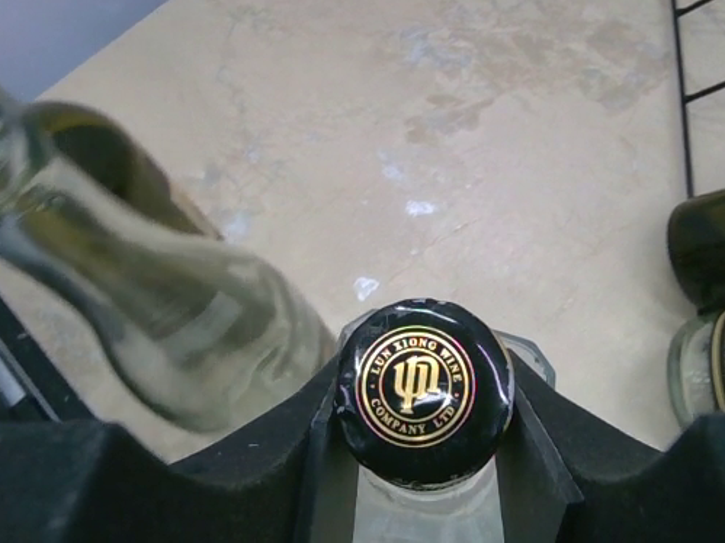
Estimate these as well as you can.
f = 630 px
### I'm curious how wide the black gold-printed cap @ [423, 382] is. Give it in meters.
0.028

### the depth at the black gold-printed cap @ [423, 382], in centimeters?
9.7

